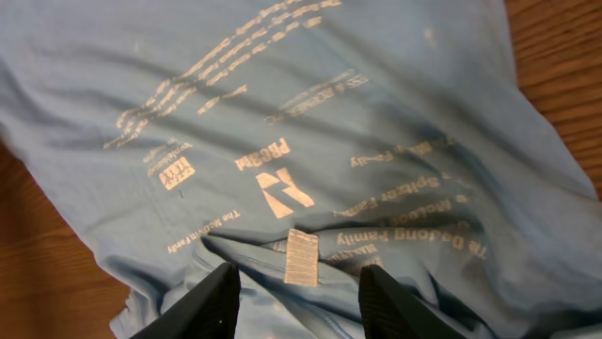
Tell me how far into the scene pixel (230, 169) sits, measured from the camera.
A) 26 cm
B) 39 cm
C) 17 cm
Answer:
A
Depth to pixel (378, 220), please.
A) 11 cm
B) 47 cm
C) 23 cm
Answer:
C
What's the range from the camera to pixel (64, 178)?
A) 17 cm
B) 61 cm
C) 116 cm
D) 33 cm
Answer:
D
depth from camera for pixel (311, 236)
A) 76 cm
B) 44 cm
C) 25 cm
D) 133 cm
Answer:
C
